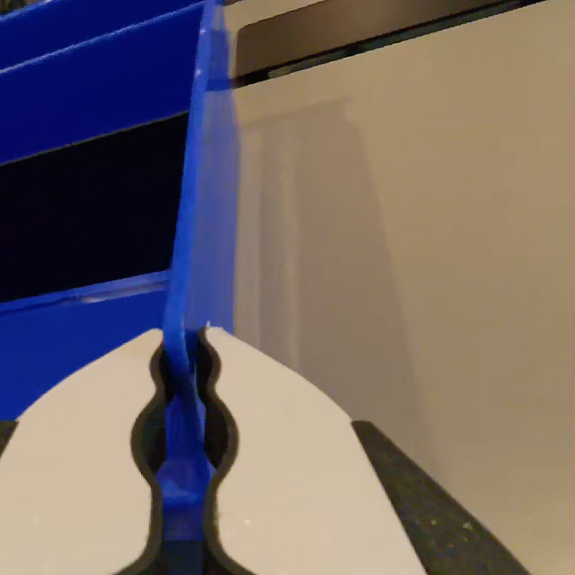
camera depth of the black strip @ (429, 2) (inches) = 17.8
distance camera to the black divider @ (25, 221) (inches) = 9.7
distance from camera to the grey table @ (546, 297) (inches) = 9.1
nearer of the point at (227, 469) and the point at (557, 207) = point at (227, 469)
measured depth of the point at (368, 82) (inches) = 15.3
